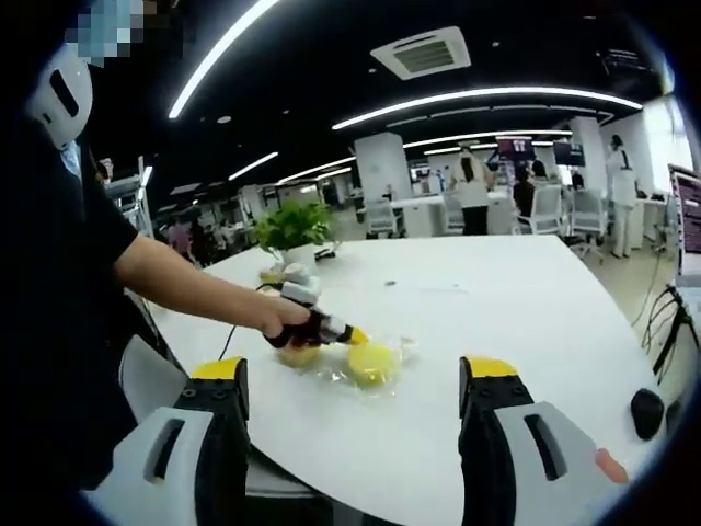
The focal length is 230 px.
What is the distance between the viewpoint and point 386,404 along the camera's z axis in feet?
0.97

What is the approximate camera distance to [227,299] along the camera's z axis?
0.29 meters

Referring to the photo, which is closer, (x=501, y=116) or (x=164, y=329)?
(x=164, y=329)

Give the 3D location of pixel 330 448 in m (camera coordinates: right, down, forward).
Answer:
(-0.030, 0.254, 0.233)

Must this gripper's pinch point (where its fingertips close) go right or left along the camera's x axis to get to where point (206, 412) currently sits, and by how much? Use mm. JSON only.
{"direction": "left", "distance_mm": 64}

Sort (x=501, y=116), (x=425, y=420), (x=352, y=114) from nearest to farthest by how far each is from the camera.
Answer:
(x=425, y=420)
(x=352, y=114)
(x=501, y=116)

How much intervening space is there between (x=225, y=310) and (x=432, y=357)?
0.35m

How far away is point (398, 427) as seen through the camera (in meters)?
0.25

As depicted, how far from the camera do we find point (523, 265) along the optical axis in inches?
24.24

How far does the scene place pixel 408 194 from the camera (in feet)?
17.59

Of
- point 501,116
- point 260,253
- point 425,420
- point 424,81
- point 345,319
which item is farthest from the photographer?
point 501,116

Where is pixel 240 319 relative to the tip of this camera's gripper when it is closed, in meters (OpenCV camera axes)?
(-0.172, 0.031, 0.170)

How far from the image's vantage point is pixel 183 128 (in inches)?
94.19

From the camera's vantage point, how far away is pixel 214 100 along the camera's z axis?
208.2 cm

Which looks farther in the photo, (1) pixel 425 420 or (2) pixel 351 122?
(2) pixel 351 122

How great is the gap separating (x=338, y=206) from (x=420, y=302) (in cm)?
499.8

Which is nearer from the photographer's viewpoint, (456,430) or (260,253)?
(456,430)

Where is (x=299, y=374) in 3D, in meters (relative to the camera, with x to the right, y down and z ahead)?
(-0.101, 0.220, 0.398)

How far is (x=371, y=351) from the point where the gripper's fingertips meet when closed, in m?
0.27

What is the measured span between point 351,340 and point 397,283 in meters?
0.37

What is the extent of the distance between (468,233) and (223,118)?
384.4 cm

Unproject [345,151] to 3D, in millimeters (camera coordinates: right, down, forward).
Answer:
(-163, -2593, 5167)

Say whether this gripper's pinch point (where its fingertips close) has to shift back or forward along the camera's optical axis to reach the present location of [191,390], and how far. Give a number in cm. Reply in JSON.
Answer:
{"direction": "back", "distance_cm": 6.0}

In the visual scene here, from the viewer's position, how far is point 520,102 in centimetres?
316.1

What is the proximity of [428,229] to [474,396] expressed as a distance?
3.27 m

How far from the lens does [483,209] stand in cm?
241.1

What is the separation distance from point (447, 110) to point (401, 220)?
3058 mm
